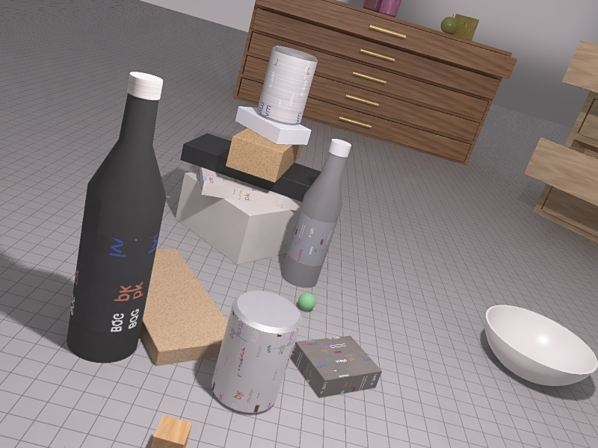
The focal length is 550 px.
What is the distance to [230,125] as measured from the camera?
1.654 m

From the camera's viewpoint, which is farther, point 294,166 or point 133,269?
point 294,166

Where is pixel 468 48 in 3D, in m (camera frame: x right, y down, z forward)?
(0.553, -0.573, 1.794)

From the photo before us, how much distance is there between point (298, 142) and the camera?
35.03 inches

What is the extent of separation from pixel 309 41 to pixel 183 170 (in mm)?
921

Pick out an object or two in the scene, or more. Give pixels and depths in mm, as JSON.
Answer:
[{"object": "can", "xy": [286, 85], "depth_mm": 851}, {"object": "bottle", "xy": [317, 220], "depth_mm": 813}, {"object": "block", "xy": [171, 433], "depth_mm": 489}, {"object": "box", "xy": [179, 313], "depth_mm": 669}]

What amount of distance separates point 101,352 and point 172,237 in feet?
1.084

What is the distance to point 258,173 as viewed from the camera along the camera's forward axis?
33.31 inches

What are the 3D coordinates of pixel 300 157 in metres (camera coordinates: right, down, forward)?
(0.005, -0.188, 1.542)

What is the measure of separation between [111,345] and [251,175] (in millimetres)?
394

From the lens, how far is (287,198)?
89.2 centimetres

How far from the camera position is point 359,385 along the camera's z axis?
657mm

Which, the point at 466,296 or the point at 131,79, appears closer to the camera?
the point at 131,79

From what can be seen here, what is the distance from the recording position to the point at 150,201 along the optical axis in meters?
0.529

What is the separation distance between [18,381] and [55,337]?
75mm

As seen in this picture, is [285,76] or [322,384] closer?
[322,384]

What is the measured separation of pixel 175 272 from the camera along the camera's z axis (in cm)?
75.3

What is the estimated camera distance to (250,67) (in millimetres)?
1971
